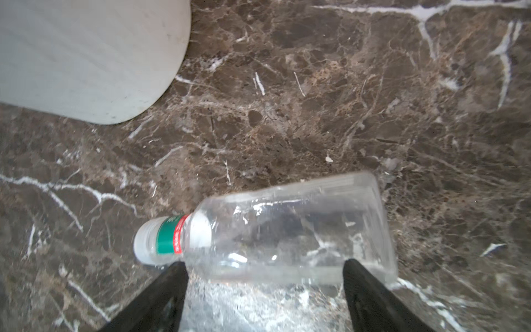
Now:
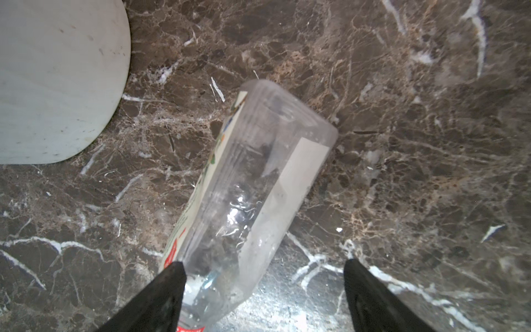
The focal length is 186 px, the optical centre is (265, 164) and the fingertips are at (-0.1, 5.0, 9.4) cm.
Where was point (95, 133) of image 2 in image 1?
[148, 104]
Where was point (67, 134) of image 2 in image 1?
[128, 100]
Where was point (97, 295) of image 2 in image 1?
[125, 244]
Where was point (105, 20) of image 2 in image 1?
[176, 11]
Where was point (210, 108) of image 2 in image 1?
[250, 98]
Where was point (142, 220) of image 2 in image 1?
[176, 185]
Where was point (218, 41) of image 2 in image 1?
[266, 43]
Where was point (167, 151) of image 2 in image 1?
[207, 130]
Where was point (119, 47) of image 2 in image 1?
[182, 35]
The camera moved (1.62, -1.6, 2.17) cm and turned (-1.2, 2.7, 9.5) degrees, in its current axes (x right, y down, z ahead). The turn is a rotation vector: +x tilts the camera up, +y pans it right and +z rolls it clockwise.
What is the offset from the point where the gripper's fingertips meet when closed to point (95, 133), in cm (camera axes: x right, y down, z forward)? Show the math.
Same point in image 1: (148, 104)
Lens distortion: small
With the camera's turn undone = (148, 104) rotated by (1.2, -2.7, -9.5) degrees = (126, 119)
Parallax in x = 126 − 95 = 31 px
Pixels from centre = 126 − 265 = -139 px
Depth = (focal length × move right − pixels from centre × move ahead) / parallax = (186 × 1.62 − (-139) × 2.17) / 31 = (301.32 − (-301.63)) / 31 = 602.95 / 31 = 19.5 cm
Right of the camera ≈ -17.9 cm
Down from the camera ≈ -3.0 cm
From the fingertips = (right, down, depth) − fingertips = (-17.9, -3.0, 19.5) − (-0.1, 5.0, 9.4) = (-17.8, -8.0, 10.1) cm
Would the fingertips close on that exact spot? no
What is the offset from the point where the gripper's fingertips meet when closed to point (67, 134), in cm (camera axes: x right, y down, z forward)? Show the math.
Same point in image 1: (128, 100)
Lens distortion: small
With the camera's turn undone = (128, 100) rotated by (1.2, -2.7, -9.5) degrees = (103, 118)
Parallax in x = 103 − 67 = 36 px
Pixels from centre = 103 − 265 = -162 px
Depth = (focal length × move right − pixels from centre × move ahead) / parallax = (186 × 1.62 − (-162) × 2.17) / 36 = (301.32 − (-351.54)) / 36 = 652.86 / 36 = 18.1 cm
Right of the camera ≈ -19.4 cm
Down from the camera ≈ -2.8 cm
From the fingertips = (right, down, depth) − fingertips = (-19.4, -2.8, 18.1) − (-0.1, 5.0, 9.4) = (-19.3, -7.8, 8.7) cm
Would the fingertips close on that exact spot? no
